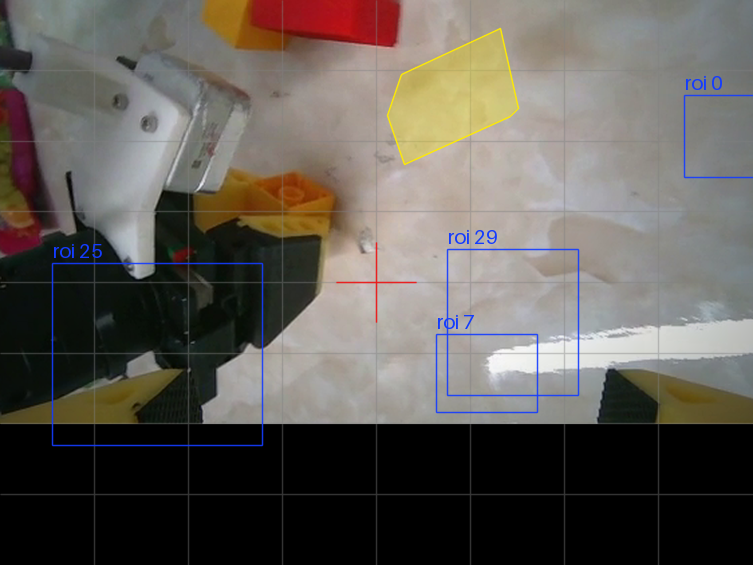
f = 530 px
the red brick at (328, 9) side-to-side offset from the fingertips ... 0.029 metres left
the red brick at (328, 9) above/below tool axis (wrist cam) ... 0.047 metres up
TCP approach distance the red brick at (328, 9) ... 0.163 metres
